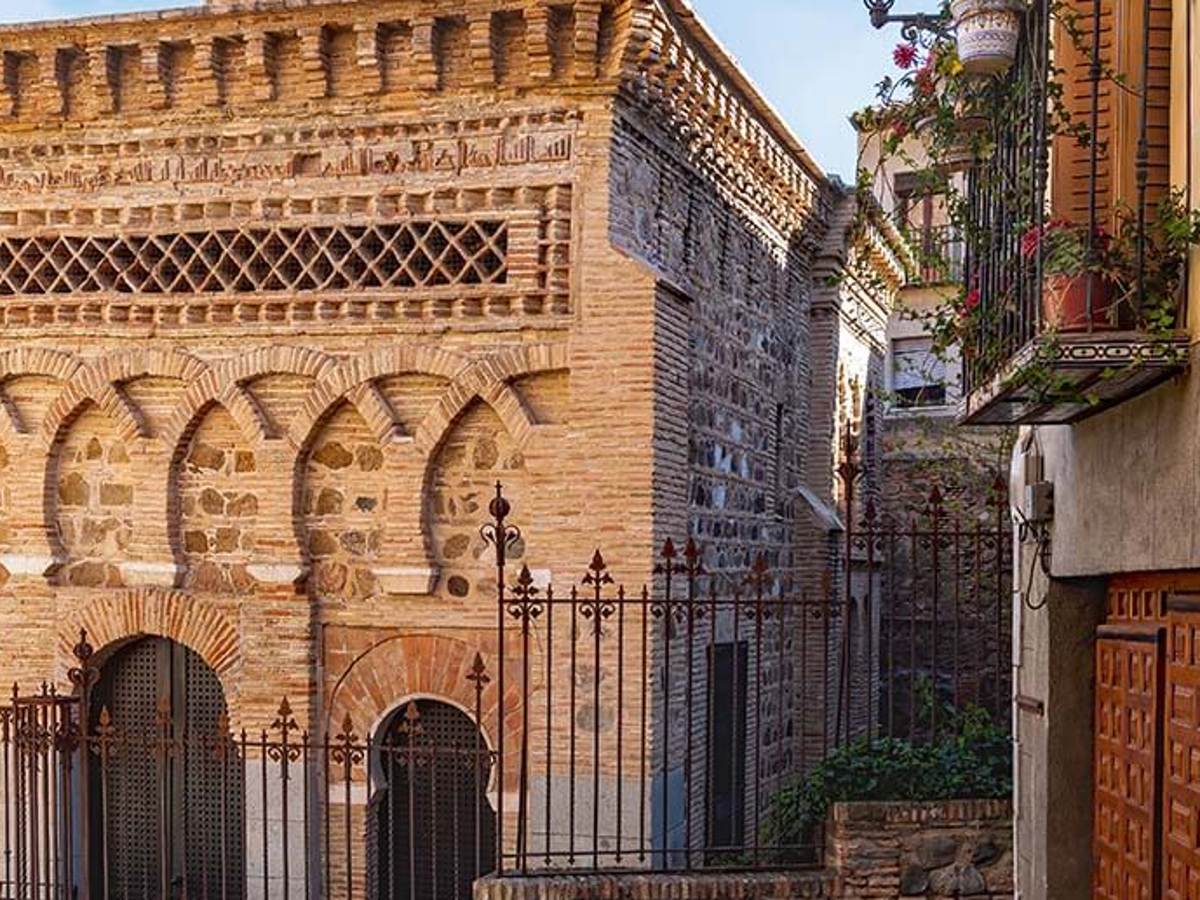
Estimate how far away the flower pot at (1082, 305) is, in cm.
454.7
